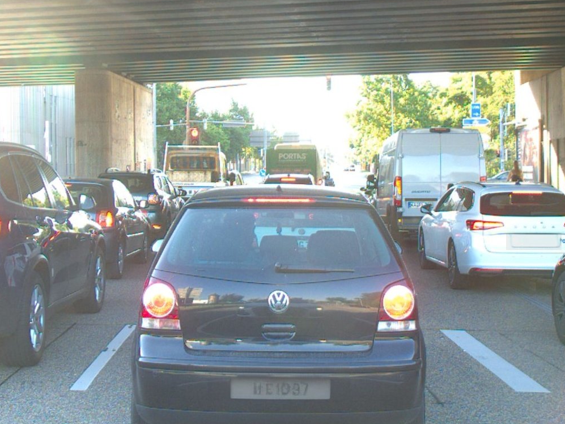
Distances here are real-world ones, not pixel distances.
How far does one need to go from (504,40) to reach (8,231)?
78.7ft

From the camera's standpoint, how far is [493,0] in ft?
65.9

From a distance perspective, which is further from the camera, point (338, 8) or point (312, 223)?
point (338, 8)

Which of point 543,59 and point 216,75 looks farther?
point 216,75

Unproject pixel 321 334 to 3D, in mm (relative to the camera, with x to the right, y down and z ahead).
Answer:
(196, 589, 4675)

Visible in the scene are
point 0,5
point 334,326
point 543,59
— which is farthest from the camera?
point 543,59

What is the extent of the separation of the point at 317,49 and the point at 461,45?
455 centimetres

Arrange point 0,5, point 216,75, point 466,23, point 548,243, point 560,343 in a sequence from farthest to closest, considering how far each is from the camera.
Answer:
point 216,75 → point 466,23 → point 0,5 → point 548,243 → point 560,343

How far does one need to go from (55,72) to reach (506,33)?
16.5 meters

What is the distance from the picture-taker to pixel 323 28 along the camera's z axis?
23860 mm

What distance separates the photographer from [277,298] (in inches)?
182

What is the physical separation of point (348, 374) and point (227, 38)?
2159 cm

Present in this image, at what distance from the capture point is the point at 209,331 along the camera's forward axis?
462cm

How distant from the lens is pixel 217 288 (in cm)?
467

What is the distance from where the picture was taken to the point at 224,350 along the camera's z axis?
4.67 m

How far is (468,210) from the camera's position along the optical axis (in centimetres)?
1293

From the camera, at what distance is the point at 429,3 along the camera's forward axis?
66.3 ft

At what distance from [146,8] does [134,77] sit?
1572cm

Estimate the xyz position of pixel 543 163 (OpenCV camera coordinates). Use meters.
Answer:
(9.19, -1.63, 32.35)

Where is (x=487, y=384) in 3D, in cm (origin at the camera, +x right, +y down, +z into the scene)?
(153, 123, 696)

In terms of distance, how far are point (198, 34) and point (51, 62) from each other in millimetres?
8738

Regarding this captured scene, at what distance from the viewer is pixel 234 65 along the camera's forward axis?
32.8m

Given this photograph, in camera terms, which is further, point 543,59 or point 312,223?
point 543,59
